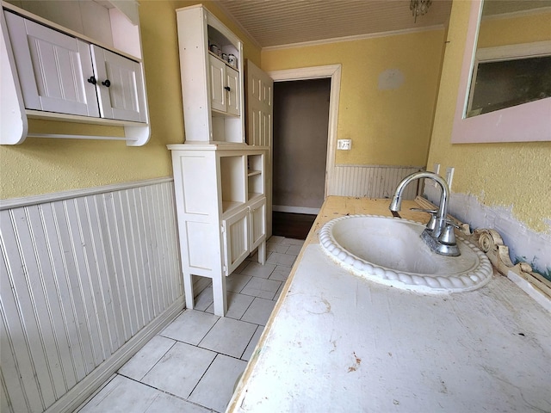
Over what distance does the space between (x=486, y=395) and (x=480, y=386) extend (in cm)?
1

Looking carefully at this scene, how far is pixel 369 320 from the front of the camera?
1.42 ft

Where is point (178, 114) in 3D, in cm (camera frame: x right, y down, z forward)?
(-65, -62, 157)

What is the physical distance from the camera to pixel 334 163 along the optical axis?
9.05 ft

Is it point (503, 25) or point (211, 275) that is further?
point (211, 275)

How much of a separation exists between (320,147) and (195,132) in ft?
9.22

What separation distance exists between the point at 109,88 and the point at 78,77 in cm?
12

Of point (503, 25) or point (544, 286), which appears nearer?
point (544, 286)

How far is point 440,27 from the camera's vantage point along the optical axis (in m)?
2.20

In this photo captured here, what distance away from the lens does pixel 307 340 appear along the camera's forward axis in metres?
0.39

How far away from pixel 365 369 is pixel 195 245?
144 centimetres

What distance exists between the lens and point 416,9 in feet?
5.35

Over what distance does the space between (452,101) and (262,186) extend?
1.54 m

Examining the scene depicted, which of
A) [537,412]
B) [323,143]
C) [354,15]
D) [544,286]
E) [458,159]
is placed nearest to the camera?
[537,412]

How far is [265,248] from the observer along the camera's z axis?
254 cm

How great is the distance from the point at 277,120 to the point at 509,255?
390cm

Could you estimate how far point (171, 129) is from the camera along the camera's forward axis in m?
1.53

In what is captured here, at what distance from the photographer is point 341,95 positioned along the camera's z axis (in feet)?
8.48

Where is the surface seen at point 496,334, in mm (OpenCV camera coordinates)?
(381, 220, 405)

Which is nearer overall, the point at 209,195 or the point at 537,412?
the point at 537,412

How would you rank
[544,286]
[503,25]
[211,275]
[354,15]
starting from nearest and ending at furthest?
[544,286] < [503,25] < [211,275] < [354,15]

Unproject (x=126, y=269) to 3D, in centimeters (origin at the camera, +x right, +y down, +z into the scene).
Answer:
(-81, 34, 127)

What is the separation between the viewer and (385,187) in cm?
265
